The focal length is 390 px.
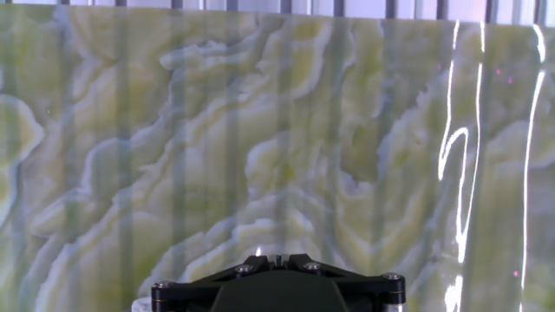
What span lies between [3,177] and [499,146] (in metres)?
0.404

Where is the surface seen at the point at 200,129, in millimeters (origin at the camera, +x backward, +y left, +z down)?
(-312, 64, -26)

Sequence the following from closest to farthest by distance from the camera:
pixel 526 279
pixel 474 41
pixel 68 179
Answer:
1. pixel 68 179
2. pixel 474 41
3. pixel 526 279

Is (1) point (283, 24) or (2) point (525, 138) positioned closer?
(1) point (283, 24)

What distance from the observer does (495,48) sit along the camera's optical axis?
0.331 metres

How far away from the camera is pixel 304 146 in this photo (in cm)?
32.3

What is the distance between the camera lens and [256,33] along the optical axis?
0.308 metres

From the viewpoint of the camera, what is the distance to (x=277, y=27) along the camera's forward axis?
31.0 cm

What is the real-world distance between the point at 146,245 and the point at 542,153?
0.349 metres

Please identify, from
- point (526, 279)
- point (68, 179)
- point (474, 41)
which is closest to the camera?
point (68, 179)

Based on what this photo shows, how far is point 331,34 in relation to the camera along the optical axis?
315mm

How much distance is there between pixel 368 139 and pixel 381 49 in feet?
0.243

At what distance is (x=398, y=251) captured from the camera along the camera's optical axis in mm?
342

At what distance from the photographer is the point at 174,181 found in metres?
0.314

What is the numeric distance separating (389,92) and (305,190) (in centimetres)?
10.7

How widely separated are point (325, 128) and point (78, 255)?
0.222 m

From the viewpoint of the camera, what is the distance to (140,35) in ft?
0.980

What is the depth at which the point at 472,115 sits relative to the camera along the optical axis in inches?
13.20

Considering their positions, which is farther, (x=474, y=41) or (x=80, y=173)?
(x=474, y=41)

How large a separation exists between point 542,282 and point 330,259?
0.202 metres

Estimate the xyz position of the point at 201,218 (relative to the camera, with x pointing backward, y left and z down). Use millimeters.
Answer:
(-320, 65, 47)

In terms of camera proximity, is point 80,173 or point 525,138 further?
point 525,138

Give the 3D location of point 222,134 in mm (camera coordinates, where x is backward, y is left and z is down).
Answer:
(-314, 47, -22)
